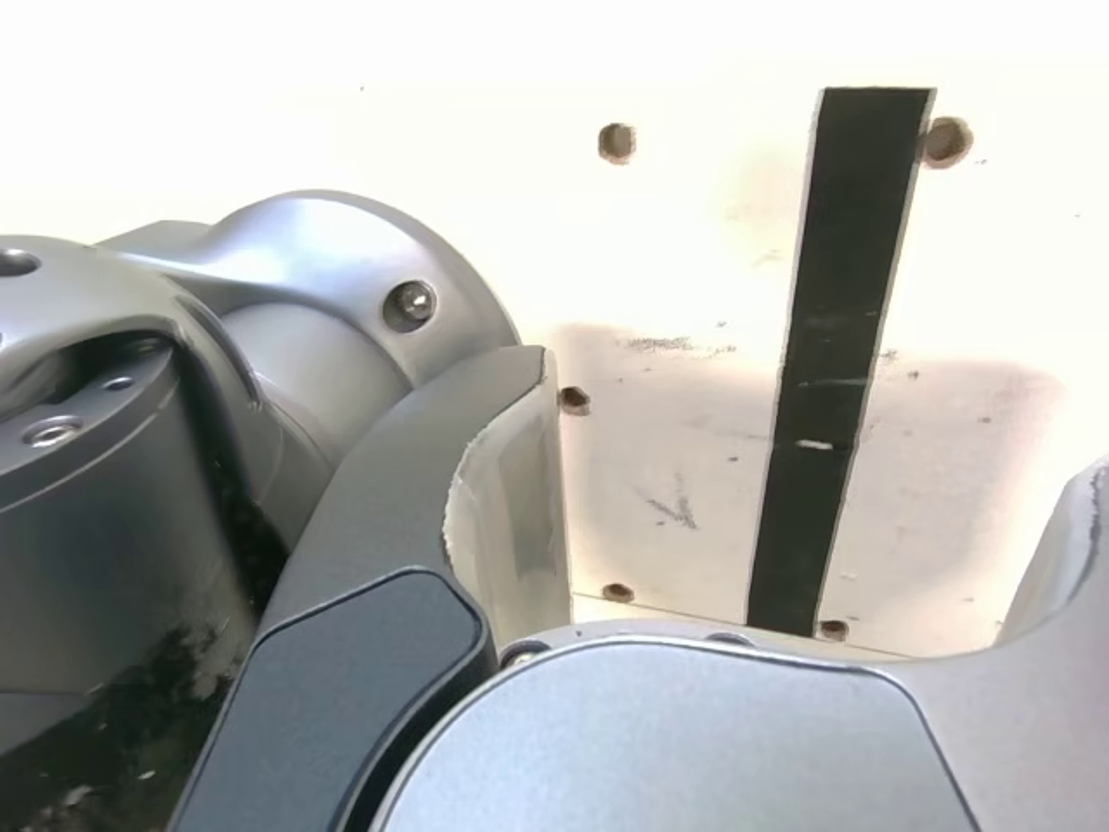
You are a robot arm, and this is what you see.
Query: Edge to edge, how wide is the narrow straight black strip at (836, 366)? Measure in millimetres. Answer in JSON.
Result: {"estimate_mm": 21}
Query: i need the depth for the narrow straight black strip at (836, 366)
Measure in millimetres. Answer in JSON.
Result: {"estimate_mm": 161}
